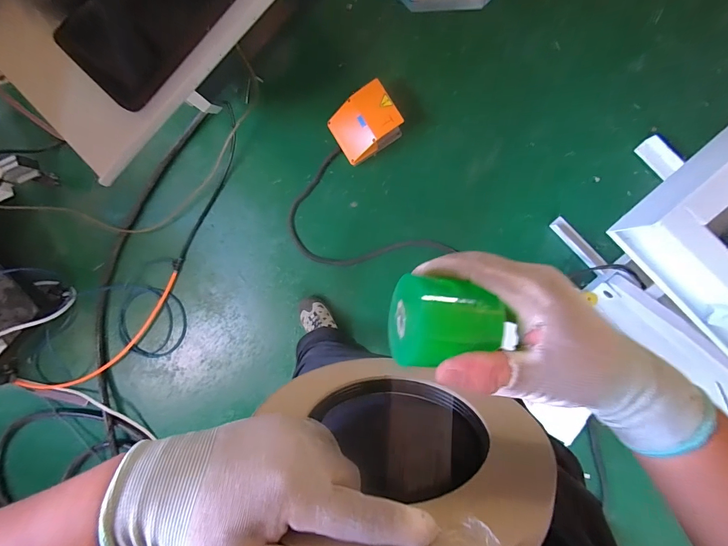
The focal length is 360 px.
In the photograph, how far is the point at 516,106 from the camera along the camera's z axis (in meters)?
1.328

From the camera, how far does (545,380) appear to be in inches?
8.13

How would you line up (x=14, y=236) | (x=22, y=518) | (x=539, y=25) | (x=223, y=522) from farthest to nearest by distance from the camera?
(x=14, y=236), (x=539, y=25), (x=22, y=518), (x=223, y=522)

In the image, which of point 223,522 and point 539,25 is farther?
point 539,25

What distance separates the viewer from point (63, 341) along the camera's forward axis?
1439 millimetres

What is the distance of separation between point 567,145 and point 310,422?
54.99 inches

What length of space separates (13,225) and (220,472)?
1.748 metres

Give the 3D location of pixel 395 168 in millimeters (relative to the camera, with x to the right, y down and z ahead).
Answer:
(116, -389, 1331)

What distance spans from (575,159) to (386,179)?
2.238 feet

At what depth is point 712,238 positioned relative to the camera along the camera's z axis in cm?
49.3

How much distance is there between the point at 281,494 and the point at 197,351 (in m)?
1.389

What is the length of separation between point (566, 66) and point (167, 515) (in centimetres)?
166.4

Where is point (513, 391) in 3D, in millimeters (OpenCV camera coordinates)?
(87, 69, 207)

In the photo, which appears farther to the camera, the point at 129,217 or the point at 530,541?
the point at 129,217

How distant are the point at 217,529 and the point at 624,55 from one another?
1.796 metres

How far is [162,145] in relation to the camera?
130.2 centimetres

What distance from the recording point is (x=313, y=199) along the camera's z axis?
53.65 inches

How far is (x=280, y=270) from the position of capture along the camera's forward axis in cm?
137.7

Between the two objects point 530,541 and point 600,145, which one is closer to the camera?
point 530,541

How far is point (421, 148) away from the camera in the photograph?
1.360 metres

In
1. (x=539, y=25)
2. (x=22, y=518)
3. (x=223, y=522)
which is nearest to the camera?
(x=223, y=522)

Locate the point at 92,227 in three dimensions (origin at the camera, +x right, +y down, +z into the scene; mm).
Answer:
(-1143, -190, 1503)

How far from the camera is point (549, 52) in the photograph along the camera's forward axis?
1.257 m
